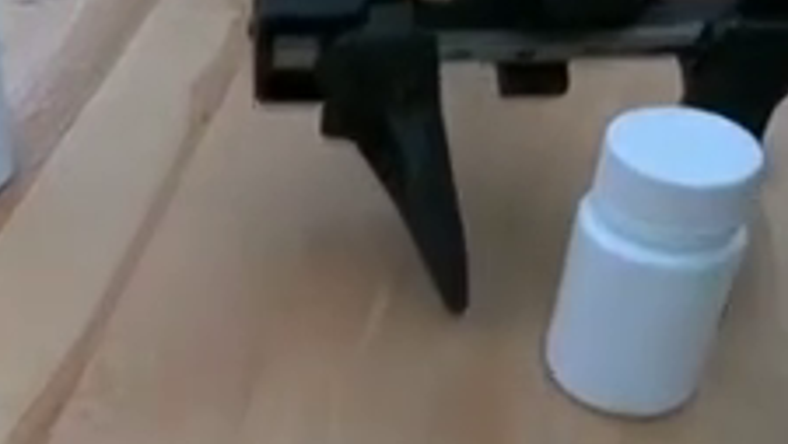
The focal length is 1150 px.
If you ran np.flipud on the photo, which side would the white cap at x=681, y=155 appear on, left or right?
right
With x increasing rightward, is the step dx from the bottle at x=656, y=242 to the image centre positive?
no
